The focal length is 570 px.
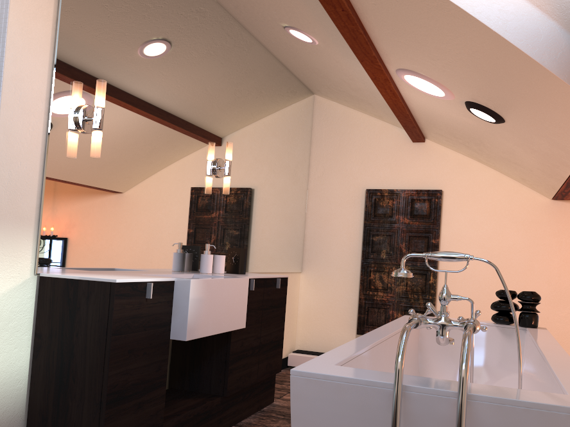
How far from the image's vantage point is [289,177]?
4.81m

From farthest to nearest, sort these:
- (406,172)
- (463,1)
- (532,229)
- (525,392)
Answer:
1. (406,172)
2. (532,229)
3. (463,1)
4. (525,392)

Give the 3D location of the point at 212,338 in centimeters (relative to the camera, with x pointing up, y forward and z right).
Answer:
(-68, 307, -39)

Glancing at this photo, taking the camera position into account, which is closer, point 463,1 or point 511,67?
point 463,1

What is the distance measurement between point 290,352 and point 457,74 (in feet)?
10.2

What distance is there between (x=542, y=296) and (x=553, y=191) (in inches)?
34.9

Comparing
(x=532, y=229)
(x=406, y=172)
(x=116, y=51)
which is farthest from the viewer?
(x=406, y=172)

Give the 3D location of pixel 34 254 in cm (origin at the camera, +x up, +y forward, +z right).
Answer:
(-16, 220, -98)

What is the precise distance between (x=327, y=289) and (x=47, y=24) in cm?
345

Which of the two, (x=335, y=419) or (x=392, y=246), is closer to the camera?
(x=335, y=419)

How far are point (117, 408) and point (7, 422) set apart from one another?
1.37 ft

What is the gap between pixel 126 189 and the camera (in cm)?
272

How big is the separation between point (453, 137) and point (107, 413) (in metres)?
3.23

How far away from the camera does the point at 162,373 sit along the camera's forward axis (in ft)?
7.90

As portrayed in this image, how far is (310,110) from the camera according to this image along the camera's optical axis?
530cm

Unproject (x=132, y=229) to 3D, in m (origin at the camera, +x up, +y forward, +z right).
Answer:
(-0.08, 2.77, -0.75)

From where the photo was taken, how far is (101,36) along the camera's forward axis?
8.40 feet

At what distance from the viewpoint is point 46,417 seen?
2152 millimetres

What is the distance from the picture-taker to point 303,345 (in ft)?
16.9

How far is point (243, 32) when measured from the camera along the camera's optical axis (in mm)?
3931

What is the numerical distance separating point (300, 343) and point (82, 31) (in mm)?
3507

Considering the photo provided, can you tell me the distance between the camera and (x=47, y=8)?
2.28 meters

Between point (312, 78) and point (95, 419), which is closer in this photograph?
point (95, 419)
